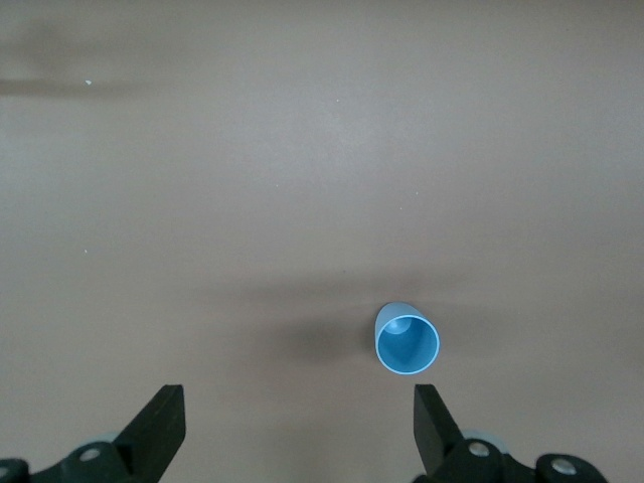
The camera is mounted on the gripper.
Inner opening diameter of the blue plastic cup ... 72 mm
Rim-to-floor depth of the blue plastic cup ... 95 mm
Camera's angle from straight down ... 8°
